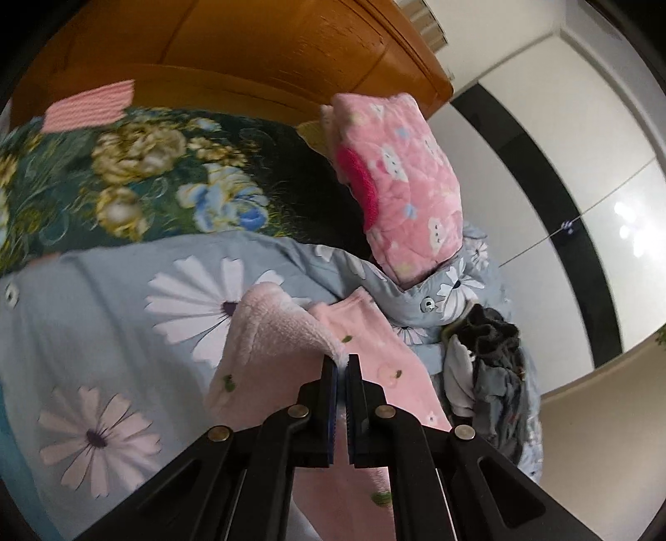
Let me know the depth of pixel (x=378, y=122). 40 centimeters.
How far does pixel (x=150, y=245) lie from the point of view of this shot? 29 centimeters.
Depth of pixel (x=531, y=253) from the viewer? 128 centimeters.
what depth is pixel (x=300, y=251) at 45 centimeters.
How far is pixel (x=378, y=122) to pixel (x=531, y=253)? 147 centimeters.
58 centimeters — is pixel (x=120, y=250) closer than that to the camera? Yes.
